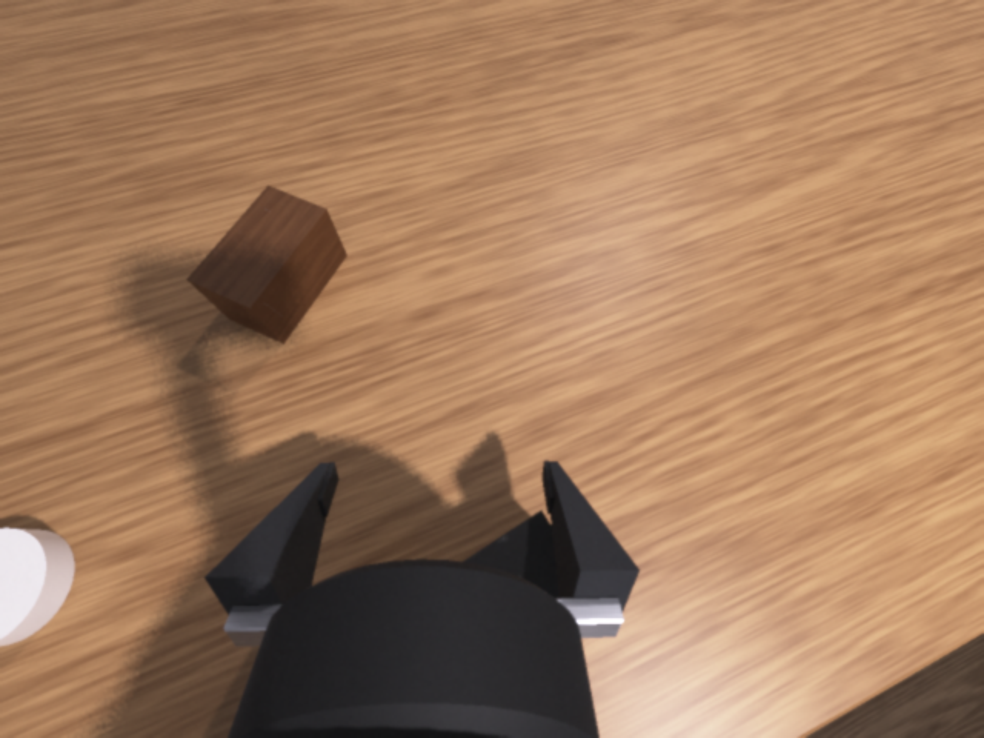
What about the cap, within 8 inches of the jaw tips? Reply YES or NO.
YES
Distance of the block at (271, 263) from the lens?
Around 7.1 inches
The spot at (718, 497) — how far ahead of the fingertips along the approach axis?
Around 0.5 inches
Is the spot at (923, 311) beyond where the jaws end up after a 2 inches advance along their pointing direction? Reply YES or NO.
YES
Does the hand's line of travel pass the block at (271, 263) at a distance of 1.6 inches or less? Reply YES or NO.
NO
